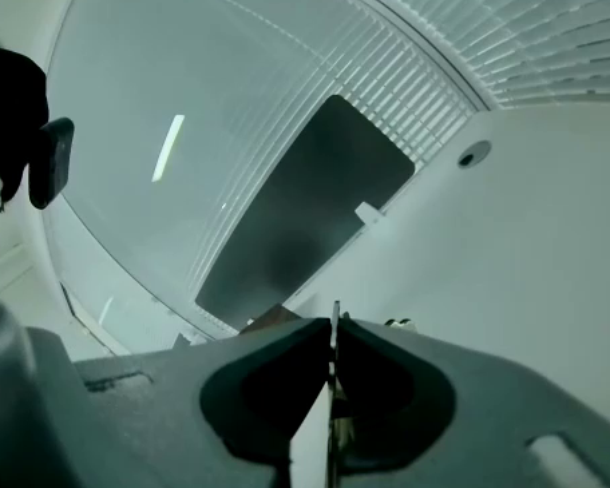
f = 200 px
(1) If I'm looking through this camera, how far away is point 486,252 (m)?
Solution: The camera is 0.163 m from point 486,252.
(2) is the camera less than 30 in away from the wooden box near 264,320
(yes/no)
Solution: Yes
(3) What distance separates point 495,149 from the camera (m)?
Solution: 0.206 m.
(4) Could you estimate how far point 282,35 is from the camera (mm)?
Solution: Looks like 303 mm.
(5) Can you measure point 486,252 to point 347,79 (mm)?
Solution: Around 407 mm, point to point.
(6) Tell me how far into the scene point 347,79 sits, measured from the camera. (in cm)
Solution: It's roughly 33.2 cm from the lens.
